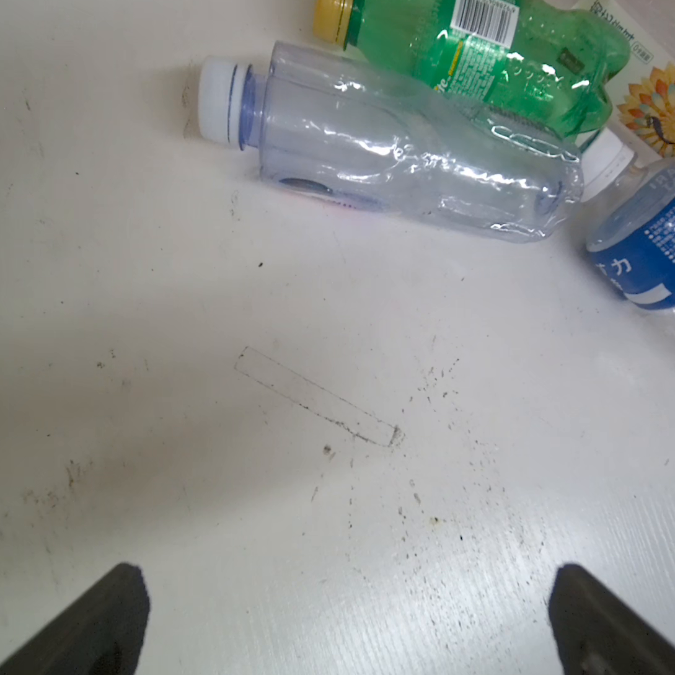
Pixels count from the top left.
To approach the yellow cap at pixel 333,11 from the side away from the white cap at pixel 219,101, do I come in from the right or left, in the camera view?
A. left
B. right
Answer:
B
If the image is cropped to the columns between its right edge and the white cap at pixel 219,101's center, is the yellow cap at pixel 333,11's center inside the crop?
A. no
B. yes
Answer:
B
